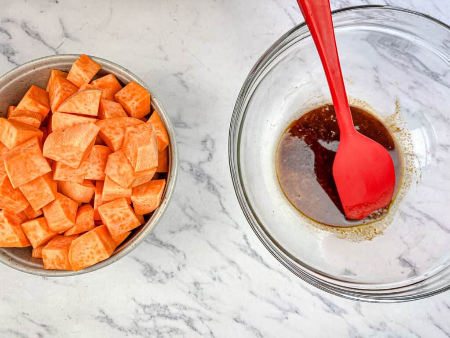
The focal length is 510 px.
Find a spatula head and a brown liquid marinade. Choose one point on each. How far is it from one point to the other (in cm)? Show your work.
Spatula head: at (362, 176), depth: about 44.6 cm
Brown liquid marinade: at (318, 160), depth: about 46.3 cm
Offset in the image plane: about 3.8 cm
Depth offset = 46.3 - 44.6 = 1.7 cm
Distance = sqrt(offset in the image plane^2 + depth offset^2) = sqrt(3.8^2 + 1.7^2) = 4.2 cm
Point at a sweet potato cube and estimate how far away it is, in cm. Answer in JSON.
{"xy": [71, 144], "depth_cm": 39.4}
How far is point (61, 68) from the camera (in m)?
0.441
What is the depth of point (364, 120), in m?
0.476
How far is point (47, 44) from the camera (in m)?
0.491
